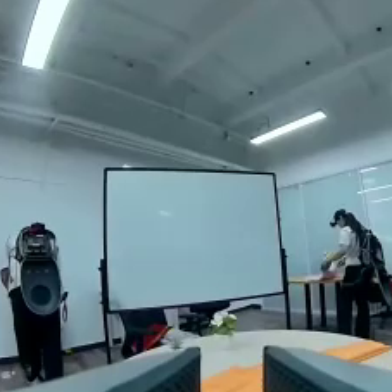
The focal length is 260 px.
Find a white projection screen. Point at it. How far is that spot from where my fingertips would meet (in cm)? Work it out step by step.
Where the fingertips would meet: pixel (248, 339), depth ≈ 11.0 cm
White projection screen: pixel (190, 237), depth ≈ 165.5 cm
Forward = object depth − fingertip depth = 165.5 − 11.0 = 154.5 cm
Right of the fingertips ≈ -26.3 cm
Down from the fingertips ≈ 5.7 cm
Distance = √(forward² + right² + down²) = √(154.5² + (-26.3)² + 5.7²) = 156.8 cm
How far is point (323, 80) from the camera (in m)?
3.336
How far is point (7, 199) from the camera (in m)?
2.481
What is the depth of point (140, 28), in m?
2.575
